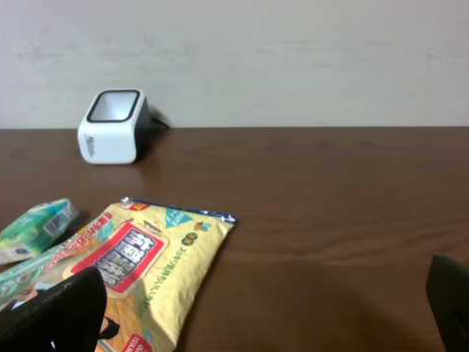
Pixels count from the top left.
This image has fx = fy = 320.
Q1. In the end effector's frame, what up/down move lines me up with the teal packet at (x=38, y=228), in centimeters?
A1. down 10.8 cm

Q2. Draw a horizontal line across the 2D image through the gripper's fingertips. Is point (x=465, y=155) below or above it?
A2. above

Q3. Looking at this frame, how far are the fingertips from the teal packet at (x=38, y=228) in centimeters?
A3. about 31.0 cm

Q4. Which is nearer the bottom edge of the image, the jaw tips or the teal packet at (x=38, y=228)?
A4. the jaw tips

